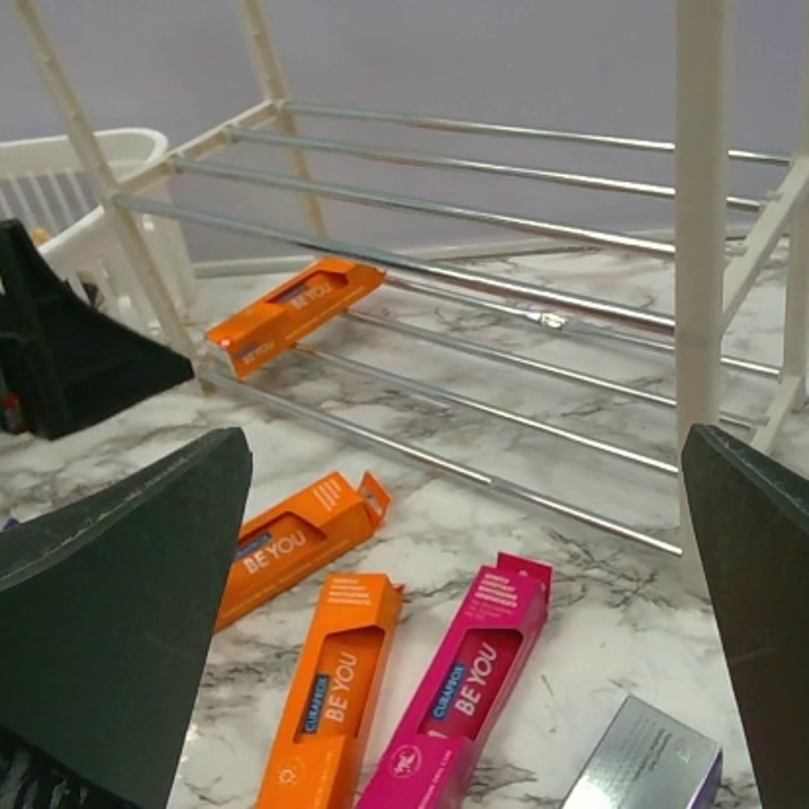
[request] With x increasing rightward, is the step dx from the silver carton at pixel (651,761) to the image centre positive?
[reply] no
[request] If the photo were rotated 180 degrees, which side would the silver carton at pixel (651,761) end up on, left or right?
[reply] left
